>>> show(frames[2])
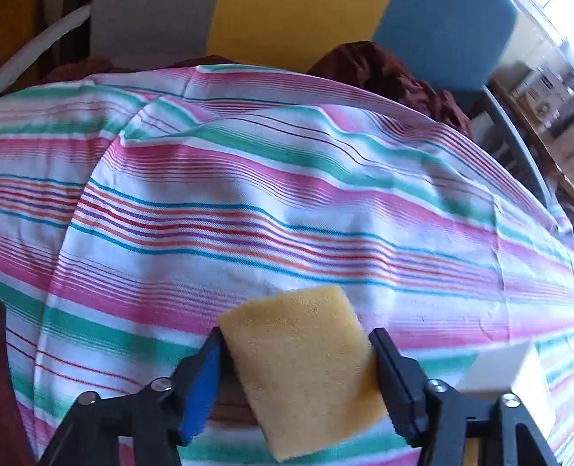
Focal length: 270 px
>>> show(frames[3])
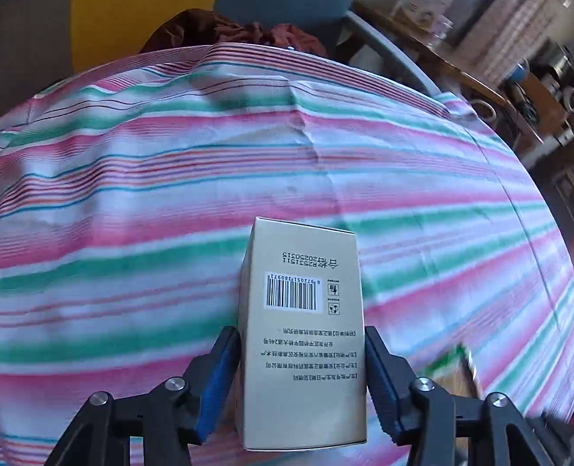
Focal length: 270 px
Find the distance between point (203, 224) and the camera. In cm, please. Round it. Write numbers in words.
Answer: sixteen centimetres
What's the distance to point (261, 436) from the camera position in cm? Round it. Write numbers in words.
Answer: eight centimetres
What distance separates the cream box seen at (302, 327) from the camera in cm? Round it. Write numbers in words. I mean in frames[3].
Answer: ten centimetres
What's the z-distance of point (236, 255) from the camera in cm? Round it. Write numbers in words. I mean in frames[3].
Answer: sixteen centimetres
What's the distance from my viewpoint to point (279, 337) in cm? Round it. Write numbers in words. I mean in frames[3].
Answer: nine centimetres
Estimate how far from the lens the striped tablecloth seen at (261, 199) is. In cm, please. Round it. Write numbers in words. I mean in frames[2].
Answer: fifteen centimetres
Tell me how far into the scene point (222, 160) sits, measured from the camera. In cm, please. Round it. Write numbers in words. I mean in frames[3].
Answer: nineteen centimetres
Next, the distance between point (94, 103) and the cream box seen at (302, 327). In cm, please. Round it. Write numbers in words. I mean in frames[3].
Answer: twenty-five centimetres
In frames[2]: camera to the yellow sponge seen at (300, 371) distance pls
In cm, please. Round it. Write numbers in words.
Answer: nine centimetres
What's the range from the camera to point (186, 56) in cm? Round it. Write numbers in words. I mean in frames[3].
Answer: twenty-four centimetres
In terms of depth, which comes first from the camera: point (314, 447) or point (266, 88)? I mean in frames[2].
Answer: point (314, 447)
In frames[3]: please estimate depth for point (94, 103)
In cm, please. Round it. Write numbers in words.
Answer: eighteen centimetres
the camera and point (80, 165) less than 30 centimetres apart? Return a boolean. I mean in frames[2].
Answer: true
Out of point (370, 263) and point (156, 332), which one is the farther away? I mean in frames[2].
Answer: point (370, 263)
